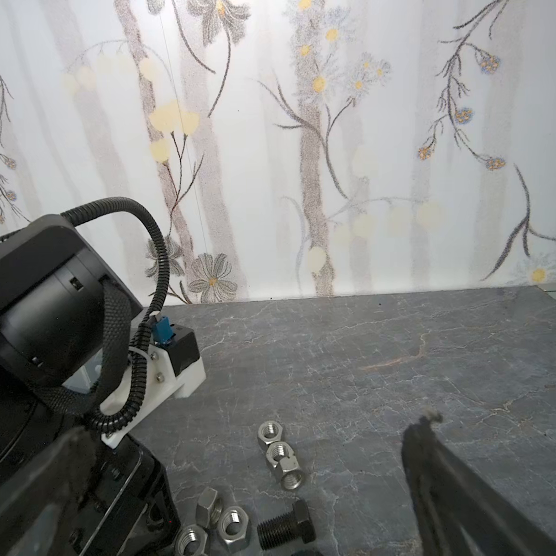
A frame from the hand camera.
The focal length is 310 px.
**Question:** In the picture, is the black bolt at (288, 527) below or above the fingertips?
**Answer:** below

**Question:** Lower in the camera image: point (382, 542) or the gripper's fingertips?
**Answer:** point (382, 542)

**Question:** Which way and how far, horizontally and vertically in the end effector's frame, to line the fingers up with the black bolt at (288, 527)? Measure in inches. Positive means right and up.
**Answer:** (1.4, -6.7)

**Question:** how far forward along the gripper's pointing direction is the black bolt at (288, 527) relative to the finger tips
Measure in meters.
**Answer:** 0.064

